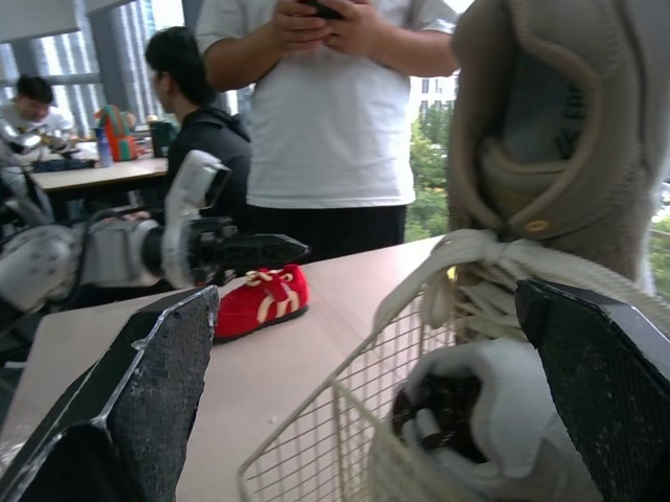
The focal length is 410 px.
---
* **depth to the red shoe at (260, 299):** 529 mm
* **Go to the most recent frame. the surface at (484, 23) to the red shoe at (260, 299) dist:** 434 mm
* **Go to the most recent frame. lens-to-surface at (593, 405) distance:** 73 mm
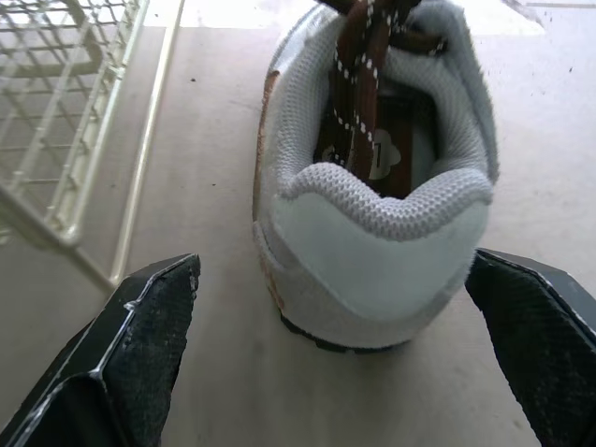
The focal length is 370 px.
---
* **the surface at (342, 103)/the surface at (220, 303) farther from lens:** the surface at (220, 303)
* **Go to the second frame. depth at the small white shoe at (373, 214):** 69 mm
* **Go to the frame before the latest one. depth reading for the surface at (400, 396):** 185 mm
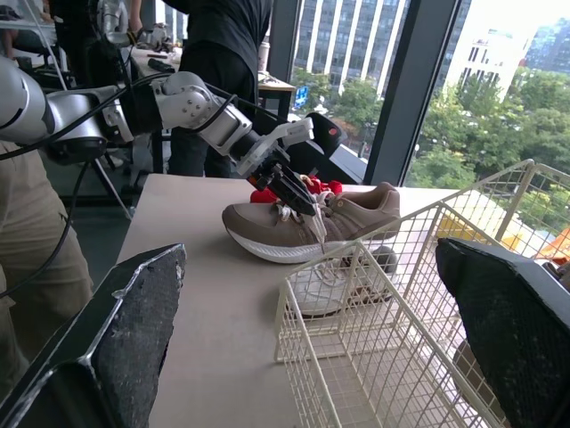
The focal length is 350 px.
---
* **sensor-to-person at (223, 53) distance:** 946 mm
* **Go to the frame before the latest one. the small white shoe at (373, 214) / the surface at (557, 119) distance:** 161 mm
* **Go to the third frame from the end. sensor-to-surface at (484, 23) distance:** 150 mm
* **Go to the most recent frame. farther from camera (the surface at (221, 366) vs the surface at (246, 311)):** the surface at (246, 311)
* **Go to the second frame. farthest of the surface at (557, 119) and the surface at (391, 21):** the surface at (557, 119)
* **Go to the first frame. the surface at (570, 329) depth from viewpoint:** 81 mm
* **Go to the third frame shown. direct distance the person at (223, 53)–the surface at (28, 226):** 651 mm
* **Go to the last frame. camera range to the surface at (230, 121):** 440 mm
